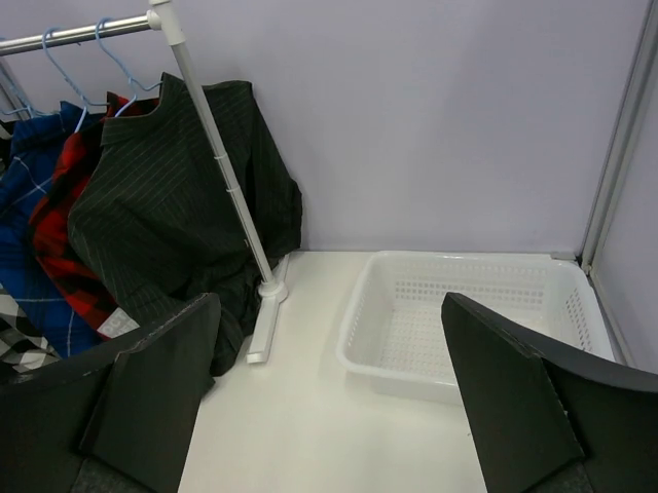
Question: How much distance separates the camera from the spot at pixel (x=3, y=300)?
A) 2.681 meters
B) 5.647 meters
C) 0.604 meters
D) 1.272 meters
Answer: C

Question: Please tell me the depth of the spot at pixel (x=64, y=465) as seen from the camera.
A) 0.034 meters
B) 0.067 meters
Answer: B

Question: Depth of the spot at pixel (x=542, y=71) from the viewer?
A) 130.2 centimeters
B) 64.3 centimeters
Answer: B

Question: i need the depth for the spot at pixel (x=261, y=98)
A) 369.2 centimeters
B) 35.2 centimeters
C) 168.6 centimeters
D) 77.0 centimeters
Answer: D

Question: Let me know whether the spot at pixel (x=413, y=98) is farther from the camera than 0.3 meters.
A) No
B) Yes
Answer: B

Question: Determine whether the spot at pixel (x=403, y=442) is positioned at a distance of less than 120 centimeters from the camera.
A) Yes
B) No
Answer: A

